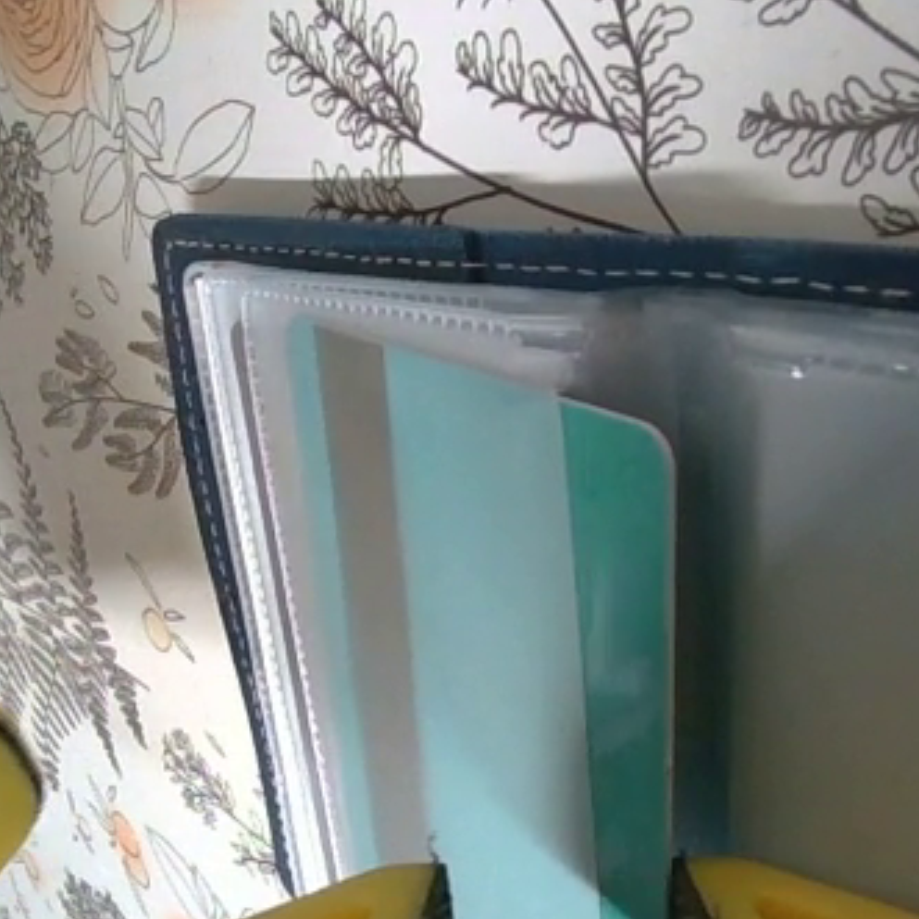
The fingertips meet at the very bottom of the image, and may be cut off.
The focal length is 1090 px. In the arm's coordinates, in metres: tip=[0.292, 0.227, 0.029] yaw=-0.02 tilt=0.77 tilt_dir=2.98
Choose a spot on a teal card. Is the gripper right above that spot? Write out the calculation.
Teal card: pixel (490, 512)
Where the gripper would land: (597, 883)
Gap right in the picture ≈ -0.012 m
Gap up in the picture ≈ 0.033 m
Picture right, in the arm's axes = (cos(yaw), sin(yaw)) = (cos(-0.02), sin(-0.02)) = (1.000, -0.020)
Picture up, in the arm's axes = (-sin(yaw), cos(yaw)) = (0.020, 1.000)
Move = gap right × picture right + gap up × picture up = -0.012 × (1.000, -0.020) + 0.033 × (0.020, 1.000) = (-0.011, 0.033) m
Goal = tip + move = (0.292, 0.227) + (-0.011, 0.033) = (0.281, 0.260) m
Distance to move = √((-0.011)² + 0.033²) = 0.035 m
Lined up (within 0.02 m)? 0.035 ≥ 0.02, so no
